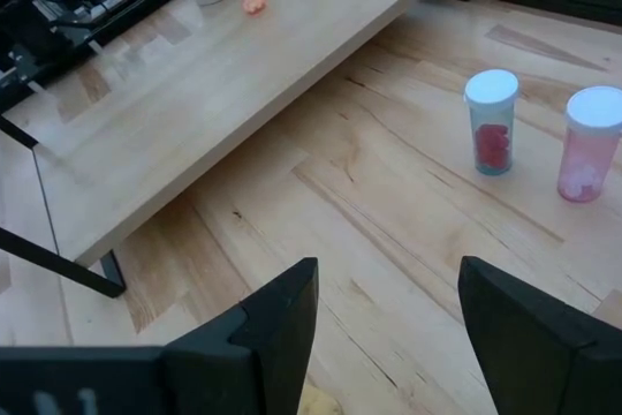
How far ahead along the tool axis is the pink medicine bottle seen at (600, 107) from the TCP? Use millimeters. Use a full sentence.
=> Moving straight along its axis, the tool tip reaches the level of the pink medicine bottle seen at (600, 107) after 80 millimeters.
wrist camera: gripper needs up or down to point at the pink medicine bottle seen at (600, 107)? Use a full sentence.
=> Aiming the end effector at the pink medicine bottle seen at (600, 107) requires, in the camera image, a move up.
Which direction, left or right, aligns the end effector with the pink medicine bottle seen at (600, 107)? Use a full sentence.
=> To line up with the pink medicine bottle seen at (600, 107), the gripper must shift right.
